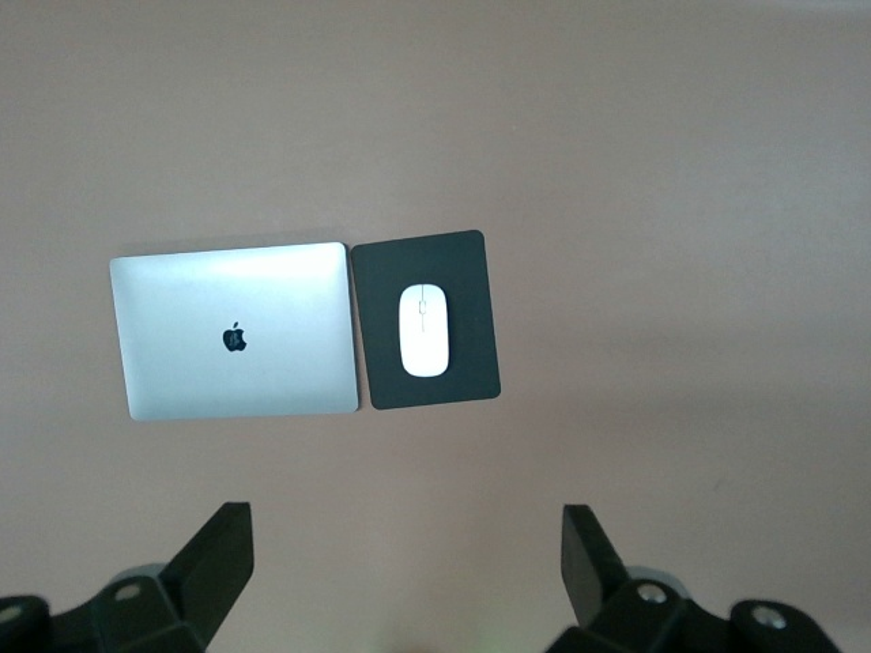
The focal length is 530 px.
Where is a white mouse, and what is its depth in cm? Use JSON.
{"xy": [425, 353], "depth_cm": 63.3}
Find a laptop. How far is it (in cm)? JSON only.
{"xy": [234, 332], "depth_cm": 65.9}
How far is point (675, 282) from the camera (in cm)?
63.1
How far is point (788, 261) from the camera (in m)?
0.621
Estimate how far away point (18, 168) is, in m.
0.656
